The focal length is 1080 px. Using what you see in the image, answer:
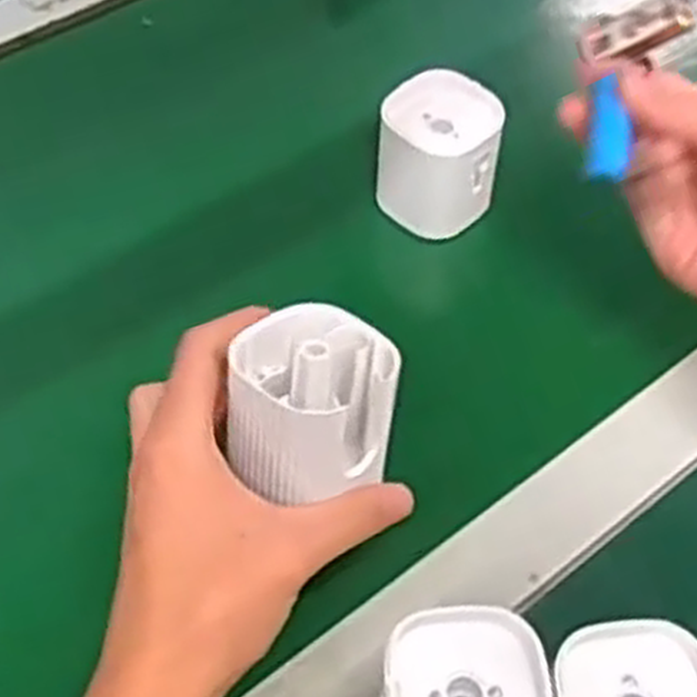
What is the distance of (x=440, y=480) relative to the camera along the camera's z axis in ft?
2.186

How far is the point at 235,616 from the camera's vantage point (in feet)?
1.183

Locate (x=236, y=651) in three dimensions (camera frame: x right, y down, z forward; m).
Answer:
(-0.037, 0.100, 0.358)

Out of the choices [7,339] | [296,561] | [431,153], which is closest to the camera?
[296,561]

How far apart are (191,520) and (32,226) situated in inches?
14.05

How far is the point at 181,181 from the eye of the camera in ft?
2.283

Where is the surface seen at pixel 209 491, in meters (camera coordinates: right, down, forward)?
(-0.048, 0.049, 0.373)

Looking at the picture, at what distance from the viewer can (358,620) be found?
0.440m

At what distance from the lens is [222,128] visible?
700 millimetres

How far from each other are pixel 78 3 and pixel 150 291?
0.616 ft

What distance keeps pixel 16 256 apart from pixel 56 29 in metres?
0.146

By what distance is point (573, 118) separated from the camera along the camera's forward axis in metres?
0.411

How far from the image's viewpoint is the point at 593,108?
0.406 meters

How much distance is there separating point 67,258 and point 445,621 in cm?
39.4

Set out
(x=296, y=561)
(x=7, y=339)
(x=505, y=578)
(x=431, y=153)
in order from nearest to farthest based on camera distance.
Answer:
(x=296, y=561) → (x=505, y=578) → (x=431, y=153) → (x=7, y=339)

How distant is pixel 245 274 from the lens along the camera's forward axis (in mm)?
703

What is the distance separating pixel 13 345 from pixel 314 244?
0.200 meters

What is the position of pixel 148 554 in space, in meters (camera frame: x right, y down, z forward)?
(-0.067, 0.069, 0.365)

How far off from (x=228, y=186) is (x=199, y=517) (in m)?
0.375

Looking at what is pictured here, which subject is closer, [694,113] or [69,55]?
[694,113]

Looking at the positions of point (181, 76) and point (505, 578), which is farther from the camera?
point (181, 76)

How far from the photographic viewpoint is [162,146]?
69.2 cm

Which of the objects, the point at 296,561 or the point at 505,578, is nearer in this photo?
the point at 296,561
